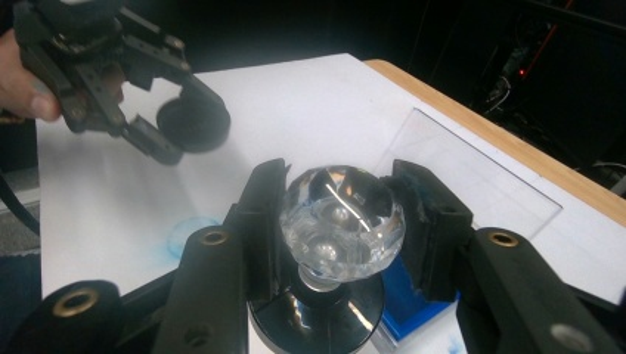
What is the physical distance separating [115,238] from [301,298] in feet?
0.730

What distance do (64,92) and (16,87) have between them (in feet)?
0.125

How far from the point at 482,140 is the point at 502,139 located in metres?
0.071

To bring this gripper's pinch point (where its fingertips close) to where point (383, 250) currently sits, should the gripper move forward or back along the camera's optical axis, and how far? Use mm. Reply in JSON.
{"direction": "back", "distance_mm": 33}

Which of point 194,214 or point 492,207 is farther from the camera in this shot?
point 194,214

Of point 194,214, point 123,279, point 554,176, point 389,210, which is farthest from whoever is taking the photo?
point 554,176

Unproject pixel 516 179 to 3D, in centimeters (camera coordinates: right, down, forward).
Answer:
(14.8, 0.2, 23.2)

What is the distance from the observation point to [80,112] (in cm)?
20.8

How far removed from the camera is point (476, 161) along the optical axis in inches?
9.93

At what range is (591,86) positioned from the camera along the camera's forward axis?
1.477 m

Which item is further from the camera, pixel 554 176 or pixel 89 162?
pixel 554 176

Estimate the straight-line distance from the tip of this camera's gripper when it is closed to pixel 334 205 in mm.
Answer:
29

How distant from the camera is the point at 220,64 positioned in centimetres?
105.3

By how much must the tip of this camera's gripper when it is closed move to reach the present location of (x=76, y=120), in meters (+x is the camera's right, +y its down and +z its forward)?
(-0.162, -0.043, 0.094)

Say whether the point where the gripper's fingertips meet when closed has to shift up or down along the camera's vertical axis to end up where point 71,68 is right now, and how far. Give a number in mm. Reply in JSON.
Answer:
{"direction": "up", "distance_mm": 79}

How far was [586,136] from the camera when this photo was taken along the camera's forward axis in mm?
1518

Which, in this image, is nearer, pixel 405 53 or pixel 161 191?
pixel 161 191

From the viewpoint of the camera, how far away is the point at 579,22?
1.064 meters

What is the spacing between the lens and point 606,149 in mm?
1442

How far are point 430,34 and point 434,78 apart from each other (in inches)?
7.89

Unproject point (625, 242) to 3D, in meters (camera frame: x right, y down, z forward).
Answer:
(0.318, 0.067, 0.324)

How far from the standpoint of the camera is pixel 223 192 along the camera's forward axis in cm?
30.8

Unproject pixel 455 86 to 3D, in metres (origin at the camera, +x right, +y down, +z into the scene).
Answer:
(0.653, -0.414, 1.459)

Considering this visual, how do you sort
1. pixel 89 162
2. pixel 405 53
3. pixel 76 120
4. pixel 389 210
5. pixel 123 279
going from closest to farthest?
pixel 389 210 < pixel 76 120 < pixel 123 279 < pixel 89 162 < pixel 405 53

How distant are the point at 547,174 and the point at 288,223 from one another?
47.1 cm

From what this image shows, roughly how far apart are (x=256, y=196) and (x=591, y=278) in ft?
1.129

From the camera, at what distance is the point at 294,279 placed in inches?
3.76
